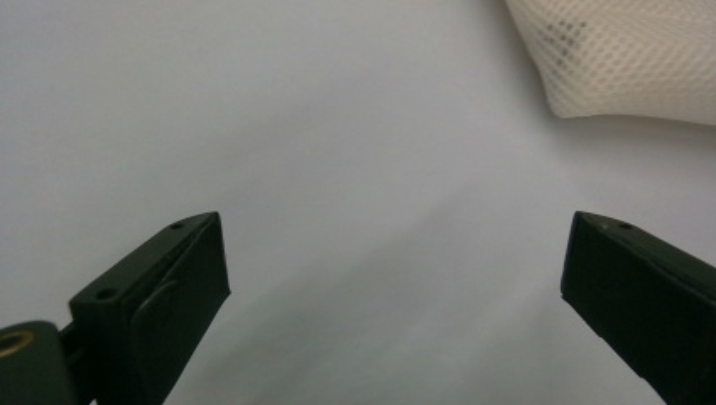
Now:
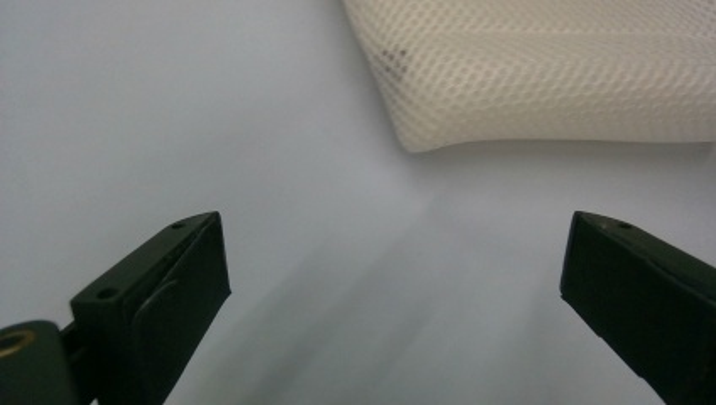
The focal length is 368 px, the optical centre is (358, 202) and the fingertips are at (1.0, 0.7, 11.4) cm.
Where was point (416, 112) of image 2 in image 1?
[576, 81]
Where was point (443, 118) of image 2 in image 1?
[603, 88]
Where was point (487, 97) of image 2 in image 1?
[651, 70]
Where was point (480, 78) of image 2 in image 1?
[646, 53]
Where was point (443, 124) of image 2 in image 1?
[602, 93]
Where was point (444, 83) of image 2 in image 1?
[610, 55]
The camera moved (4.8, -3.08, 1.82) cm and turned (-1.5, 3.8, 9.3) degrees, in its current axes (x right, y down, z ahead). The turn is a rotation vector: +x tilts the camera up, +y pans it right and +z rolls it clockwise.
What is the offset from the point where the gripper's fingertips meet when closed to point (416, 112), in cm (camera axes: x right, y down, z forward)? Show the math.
In image 1: (576, 81)
Lens distortion: small
With the camera's turn undone = (576, 81) rotated by (1.5, -3.8, -9.3) degrees = (524, 44)
Parallax in x = 524 - 416 = 108 px
Pixels from centre = 524 - 358 = 166 px
Depth = (focal length · move right - pixels from centre · move ahead) / parallax = (368 · 4.8 - 166 · 1.82) / 108 = (1766.4 - 302.12) / 108 = 1464.28 / 108 = 13.6 cm
Right of the camera = (x - centre x) · depth / focal length = (416 - 358) · 13.6 / 368 = 2.1 cm
Down from the camera = (y - centre y) · depth / focal length = (112 - 202) · 13.6 / 368 = -3.3 cm
Offset = (right, down, depth) - fingertips = (2.1, -3.3, 13.6) - (1.0, 0.7, 11.4) = (1.1, -4.0, 2.2) cm
Between the fingers? no
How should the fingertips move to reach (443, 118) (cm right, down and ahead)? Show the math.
In image 1: (603, 88)
Lens distortion: small
With the camera's turn undone = (603, 88) rotated by (1.5, -3.8, -9.3) degrees = (550, 47)
Parallax in x = 550 - 443 = 107 px
Pixels from centre = 550 - 358 = 192 px
Depth = (focal length · move right - pixels from centre · move ahead) / parallax = (368 · 4.8 - 192 · 1.82) / 107 = (1766.4 - 349.44) / 107 = 1416.96 / 107 = 13.2 cm
Right of the camera = (x - centre x) · depth / focal length = (443 - 358) · 13.2 / 368 = 3.0 cm
Down from the camera = (y - centre y) · depth / focal length = (118 - 202) · 13.2 / 368 = -3.0 cm
Offset = (right, down, depth) - fingertips = (3.0, -3.0, 13.2) - (1.0, 0.7, 11.4) = (2.0, -3.7, 1.8) cm
Between the fingers? no
